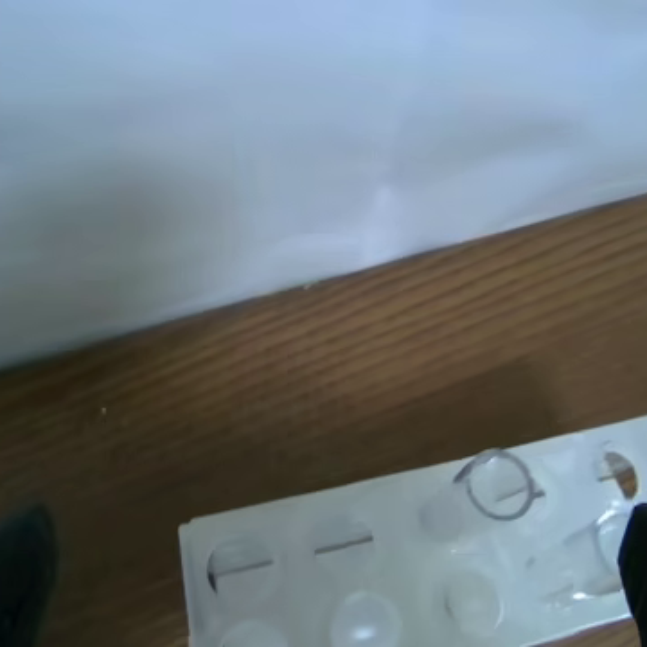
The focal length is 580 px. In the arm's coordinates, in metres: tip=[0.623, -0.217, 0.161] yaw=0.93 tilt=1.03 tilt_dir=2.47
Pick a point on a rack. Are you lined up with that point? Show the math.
Rack: at (491, 558)
Spot straight below the gripper: (322, 598)
Error right in the picture ~ 0.048 m
Error up in the picture ~ 0.012 m
Picture right, in the arm's axes = (cos(yaw), sin(yaw)) = (cos(0.93), sin(0.93)) = (0.598, 0.802)
Picture up, in the arm's axes = (-sin(yaw), cos(yaw)) = (-0.802, 0.598)
Move = error right * picture right + error up * picture up = 0.048 * (0.598, 0.802) + 0.012 * (-0.802, 0.598) = (0.019, 0.046) m
Goal = tip + move = (0.623, -0.217) + (0.019, 0.046) = (0.642, -0.171) m
Length of the move = sqrt(0.019**2 + 0.046**2) = 0.050 m
Lined up (within 0.02 m)? 0.050 >= 0.02, so no
